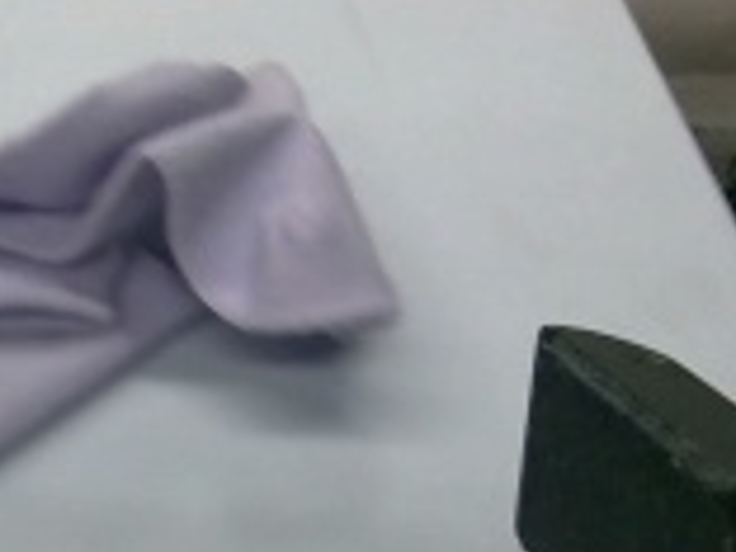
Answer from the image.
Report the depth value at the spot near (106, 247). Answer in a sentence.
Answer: I'd say 203 millimeters.
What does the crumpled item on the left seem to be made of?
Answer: It seems to be made of soft fabric.
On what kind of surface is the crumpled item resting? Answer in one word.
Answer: Table
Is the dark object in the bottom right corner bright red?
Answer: No, it is a very dark, greenish-black colour.
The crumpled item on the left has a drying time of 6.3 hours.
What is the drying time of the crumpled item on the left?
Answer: 6.3 hours
